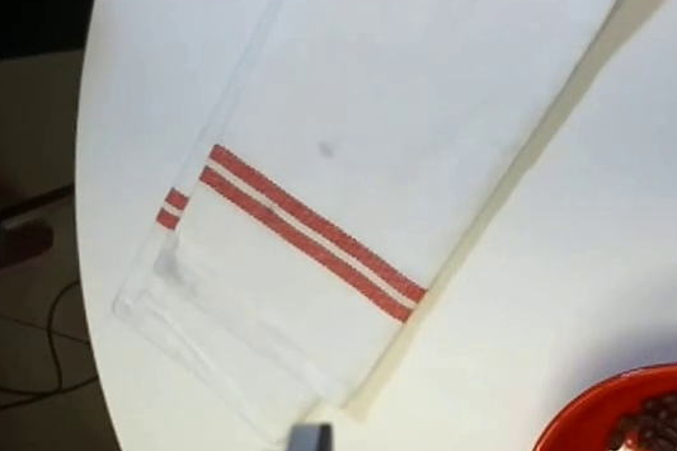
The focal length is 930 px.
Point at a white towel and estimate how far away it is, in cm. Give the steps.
Position in the image: (433, 19)
Endpoints: (255, 32), (494, 185)
Size in the image = sqrt((494 - 255)^2 + (185 - 32)^2) = 284 px
Physical size: about 14.7 cm
Distance from the camera = focal length * physical size / size in the image = 930 * 14.7 / 284 = 48.1 cm
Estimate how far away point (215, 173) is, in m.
0.521
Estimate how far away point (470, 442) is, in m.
0.549
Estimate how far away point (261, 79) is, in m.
0.490
